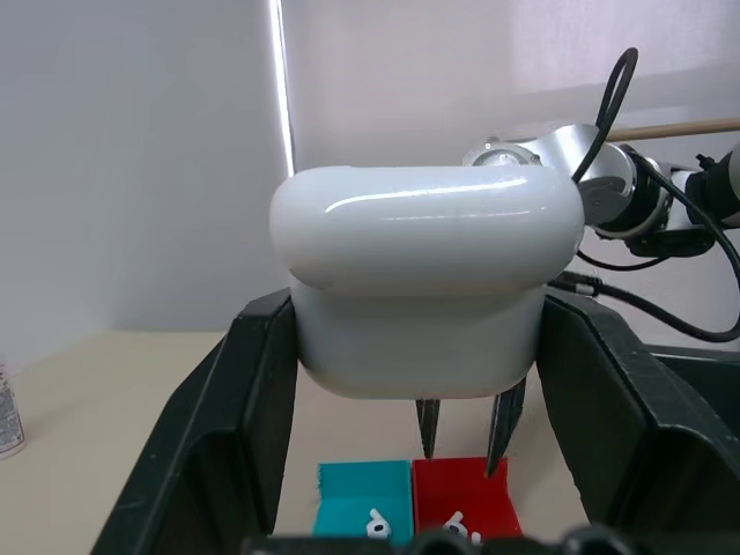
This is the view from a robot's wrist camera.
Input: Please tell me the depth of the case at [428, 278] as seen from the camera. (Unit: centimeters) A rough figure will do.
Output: Depth: 7 cm.
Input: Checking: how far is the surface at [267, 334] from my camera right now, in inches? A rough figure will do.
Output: That's 3 in.
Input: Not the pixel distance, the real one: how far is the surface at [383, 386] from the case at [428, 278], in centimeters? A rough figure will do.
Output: About 3 cm apart.
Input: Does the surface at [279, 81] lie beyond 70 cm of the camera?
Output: Yes
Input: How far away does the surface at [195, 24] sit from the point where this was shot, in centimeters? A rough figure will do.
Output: The depth is 87 cm.
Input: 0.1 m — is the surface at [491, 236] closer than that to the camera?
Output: Yes
